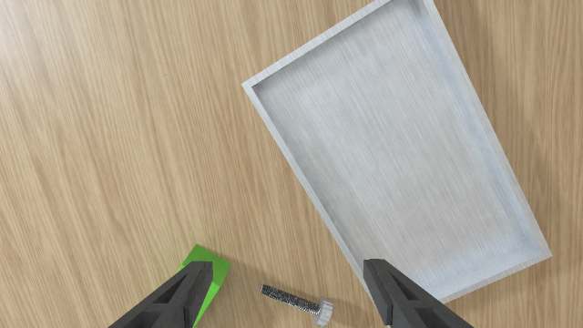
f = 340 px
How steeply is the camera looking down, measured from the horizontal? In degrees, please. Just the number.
76
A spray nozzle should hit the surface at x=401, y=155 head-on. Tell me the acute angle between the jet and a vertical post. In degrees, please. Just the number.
0
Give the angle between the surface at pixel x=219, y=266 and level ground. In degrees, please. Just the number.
90
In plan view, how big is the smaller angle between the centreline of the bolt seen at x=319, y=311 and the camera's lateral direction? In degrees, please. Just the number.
21
